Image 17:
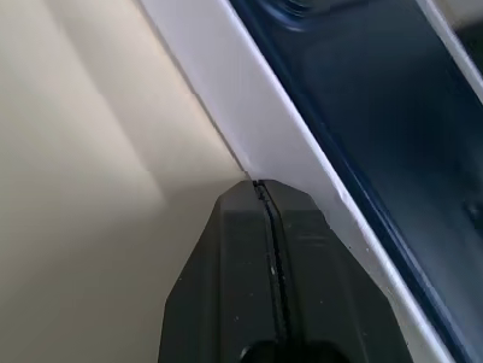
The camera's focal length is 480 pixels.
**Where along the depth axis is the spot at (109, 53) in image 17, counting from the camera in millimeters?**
99 mm

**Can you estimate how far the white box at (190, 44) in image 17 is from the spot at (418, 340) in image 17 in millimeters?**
74 mm

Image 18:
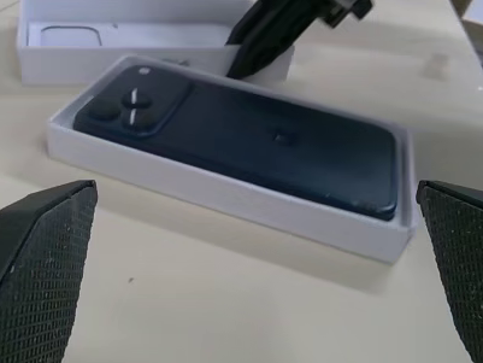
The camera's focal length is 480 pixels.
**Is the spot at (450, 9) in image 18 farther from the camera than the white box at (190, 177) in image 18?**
Yes

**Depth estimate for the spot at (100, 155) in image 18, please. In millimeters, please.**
218 mm

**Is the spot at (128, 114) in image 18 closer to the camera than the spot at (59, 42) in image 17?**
No

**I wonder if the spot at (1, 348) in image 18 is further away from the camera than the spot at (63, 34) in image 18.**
No

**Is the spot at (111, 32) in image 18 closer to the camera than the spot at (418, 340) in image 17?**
No

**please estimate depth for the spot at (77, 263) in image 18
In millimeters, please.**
93 mm

